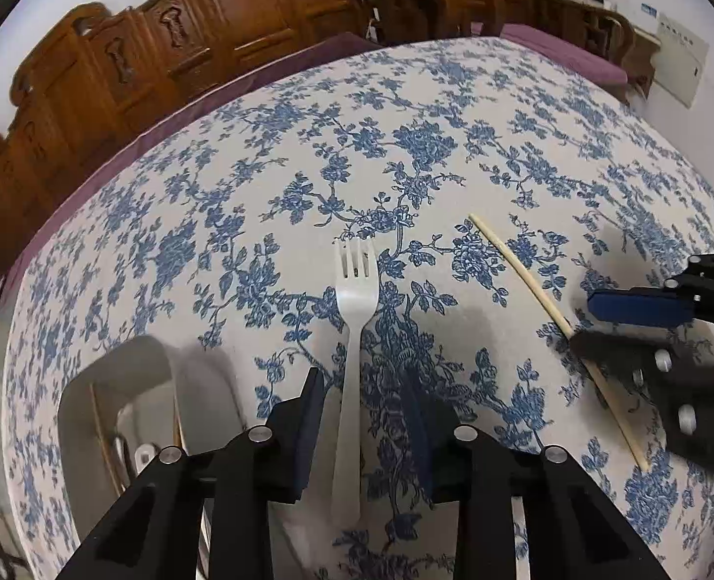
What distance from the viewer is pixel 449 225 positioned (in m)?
0.184

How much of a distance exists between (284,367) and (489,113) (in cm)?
28.7

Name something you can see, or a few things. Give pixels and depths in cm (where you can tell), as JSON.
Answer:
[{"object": "metal container", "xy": [116, 385], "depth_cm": 14.2}, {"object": "bench", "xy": [405, 5]}, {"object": "white fork", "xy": [352, 360], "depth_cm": 15.2}, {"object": "chopstick", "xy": [537, 295], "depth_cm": 15.1}]

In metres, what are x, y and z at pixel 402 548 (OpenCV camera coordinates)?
(0.021, 0.121, 0.103)

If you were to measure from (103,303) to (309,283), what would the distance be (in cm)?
21.9

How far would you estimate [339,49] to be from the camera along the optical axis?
69.4 cm

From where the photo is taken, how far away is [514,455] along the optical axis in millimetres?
66

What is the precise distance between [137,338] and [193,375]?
3.6cm

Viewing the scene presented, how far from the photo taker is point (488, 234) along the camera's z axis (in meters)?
0.174

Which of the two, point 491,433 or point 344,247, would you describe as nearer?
point 491,433

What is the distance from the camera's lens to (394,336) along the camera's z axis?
0.156 m

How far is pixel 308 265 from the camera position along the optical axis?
0.188 meters

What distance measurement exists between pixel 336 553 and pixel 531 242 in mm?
207

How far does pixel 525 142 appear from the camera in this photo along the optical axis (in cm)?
21.5

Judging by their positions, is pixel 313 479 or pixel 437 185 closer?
pixel 313 479

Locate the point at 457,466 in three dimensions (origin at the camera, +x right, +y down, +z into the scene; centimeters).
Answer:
(2.6, 4.6, 6.6)

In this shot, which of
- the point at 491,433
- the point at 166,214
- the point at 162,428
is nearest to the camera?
the point at 491,433

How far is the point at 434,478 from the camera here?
0.063 metres
